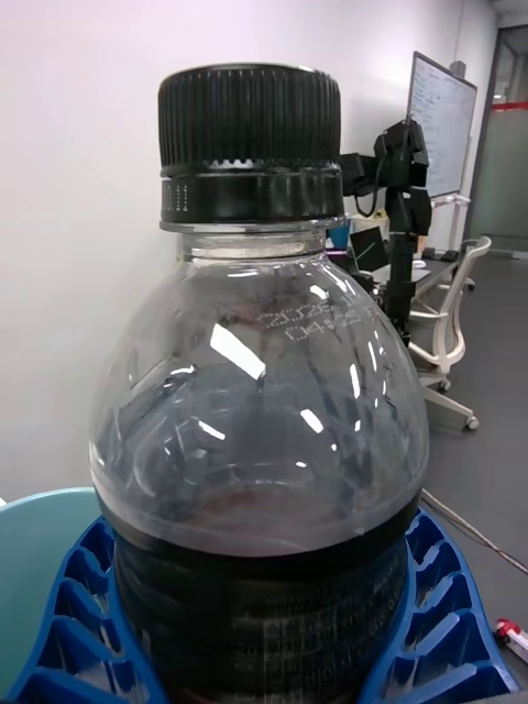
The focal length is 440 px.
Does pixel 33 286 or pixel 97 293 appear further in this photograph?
pixel 97 293

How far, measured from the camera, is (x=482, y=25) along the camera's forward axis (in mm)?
4381

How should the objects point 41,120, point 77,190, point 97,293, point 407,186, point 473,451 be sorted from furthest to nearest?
point 473,451
point 97,293
point 77,190
point 41,120
point 407,186

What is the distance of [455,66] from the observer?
12.905 ft

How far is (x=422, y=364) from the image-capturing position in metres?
1.99

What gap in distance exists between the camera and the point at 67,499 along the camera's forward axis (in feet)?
1.00

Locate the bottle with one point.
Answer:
(257,441)

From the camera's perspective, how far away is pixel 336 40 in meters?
2.38

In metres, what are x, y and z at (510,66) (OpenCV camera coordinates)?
(3.022, -3.473, 5.127)

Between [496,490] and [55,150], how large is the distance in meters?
2.05

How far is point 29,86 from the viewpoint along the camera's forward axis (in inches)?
48.13

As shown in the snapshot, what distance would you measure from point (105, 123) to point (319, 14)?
1.51 meters

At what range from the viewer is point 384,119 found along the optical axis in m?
3.10

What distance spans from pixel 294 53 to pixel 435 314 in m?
1.46

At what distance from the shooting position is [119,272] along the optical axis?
161.3 cm

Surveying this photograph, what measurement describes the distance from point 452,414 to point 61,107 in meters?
2.19

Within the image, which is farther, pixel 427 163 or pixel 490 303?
pixel 490 303

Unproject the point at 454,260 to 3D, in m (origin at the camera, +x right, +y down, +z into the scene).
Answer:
(1.111, -0.542, 2.444)
